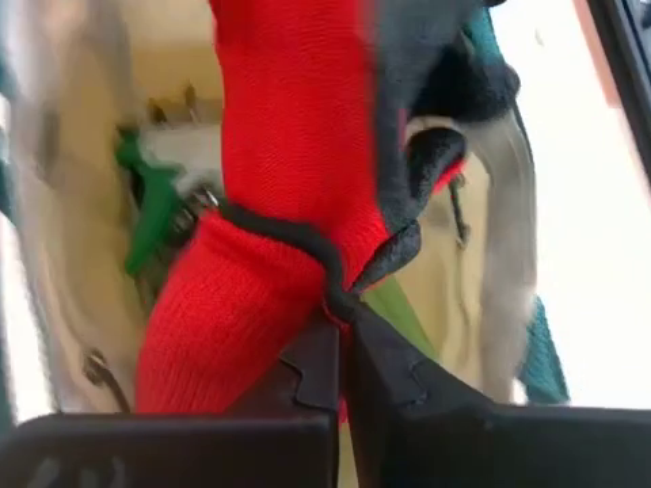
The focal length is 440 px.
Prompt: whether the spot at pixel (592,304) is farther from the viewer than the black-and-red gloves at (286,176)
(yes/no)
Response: yes

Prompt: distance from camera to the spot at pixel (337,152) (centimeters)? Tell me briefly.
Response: Looking through the camera, the spot at pixel (337,152) is about 9.5 centimeters away.

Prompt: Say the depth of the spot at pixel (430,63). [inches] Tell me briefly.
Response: In camera coordinates, the spot at pixel (430,63) has a depth of 4.0 inches.

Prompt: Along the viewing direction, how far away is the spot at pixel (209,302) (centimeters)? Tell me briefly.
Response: The range from the camera to the spot at pixel (209,302) is 9.5 centimeters.

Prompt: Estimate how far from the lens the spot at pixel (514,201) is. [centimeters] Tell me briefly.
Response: Relative to the camera, the spot at pixel (514,201) sits at a depth of 13.9 centimeters.

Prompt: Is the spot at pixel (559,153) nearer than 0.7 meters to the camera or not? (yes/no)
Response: yes

